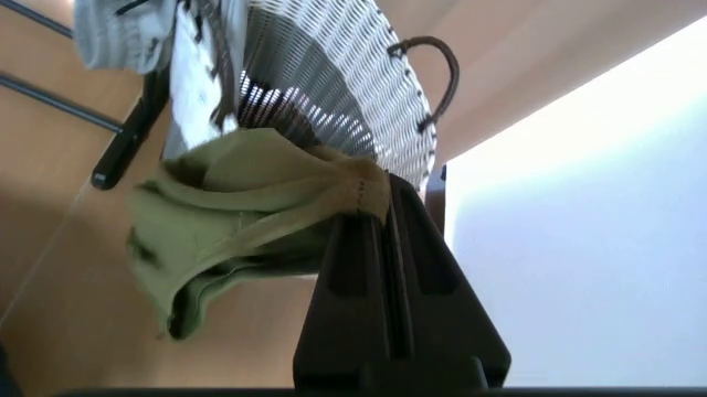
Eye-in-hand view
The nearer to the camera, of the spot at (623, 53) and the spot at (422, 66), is the spot at (623, 53).
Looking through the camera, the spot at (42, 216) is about 58.7 cm away.
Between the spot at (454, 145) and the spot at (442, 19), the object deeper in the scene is the spot at (454, 145).
